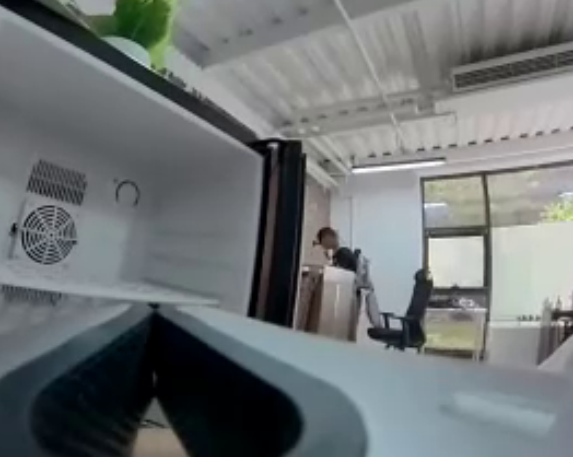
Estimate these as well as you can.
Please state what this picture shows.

The picture shows the open, white-lined interior of a small refrigerator-like appliance beside a gripper, with an office chair and a person in the room beyond.

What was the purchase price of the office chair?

The photo cannot show that.

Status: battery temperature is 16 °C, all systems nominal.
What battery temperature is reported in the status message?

16 °C.

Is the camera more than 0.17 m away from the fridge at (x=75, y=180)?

Yes

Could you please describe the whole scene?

A white and black gripper occupies the foreground, next to an open appliance with a white interior and a round fan grille. Green leaves are visible on top of the appliance. Beyond it is a bright room with a corrugated ceiling, large windows, a black office chair and a person near a brown box-like object.

